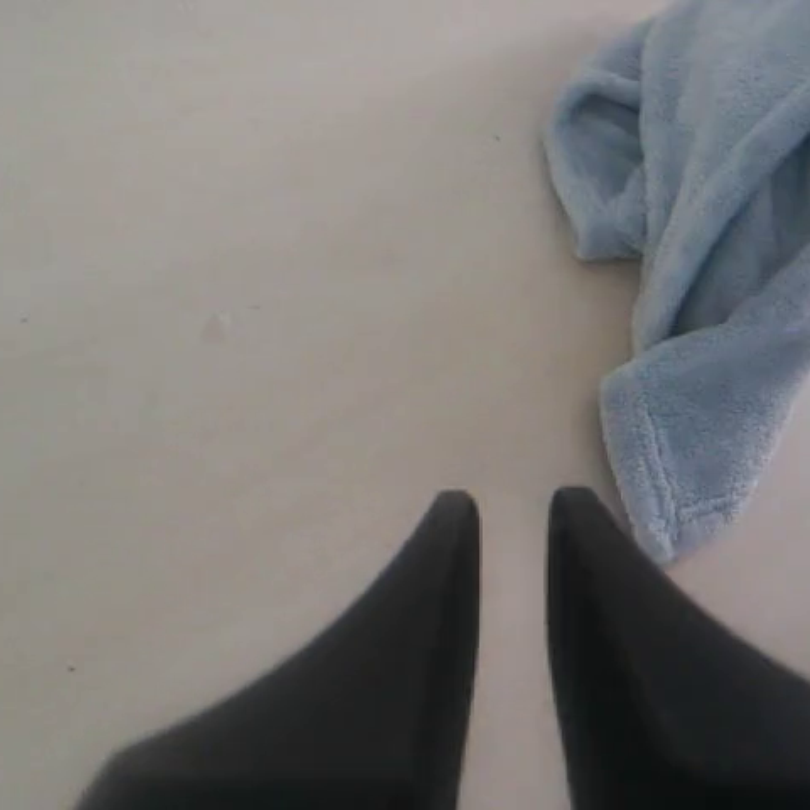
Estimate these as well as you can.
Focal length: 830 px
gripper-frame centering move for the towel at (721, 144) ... 0.102 m right, 0.030 m up
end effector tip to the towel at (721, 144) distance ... 0.343 m
